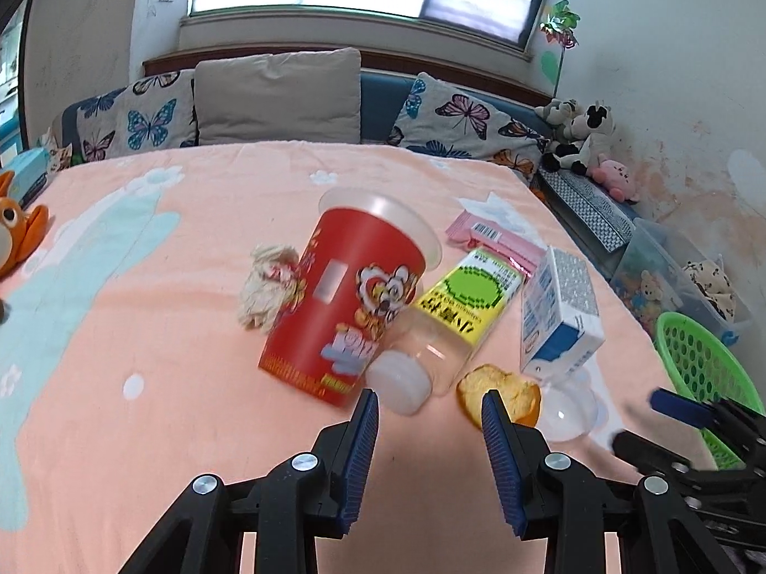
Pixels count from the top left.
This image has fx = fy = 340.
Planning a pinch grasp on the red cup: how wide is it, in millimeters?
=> 62 millimeters
